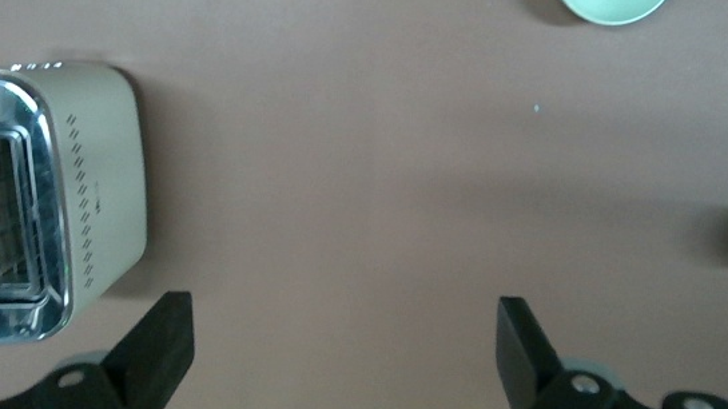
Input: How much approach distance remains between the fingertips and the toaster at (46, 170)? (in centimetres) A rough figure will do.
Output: 28
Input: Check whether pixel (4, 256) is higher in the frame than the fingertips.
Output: yes
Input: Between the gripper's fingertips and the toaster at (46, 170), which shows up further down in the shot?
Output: the gripper's fingertips
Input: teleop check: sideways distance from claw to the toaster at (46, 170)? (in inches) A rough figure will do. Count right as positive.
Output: -11
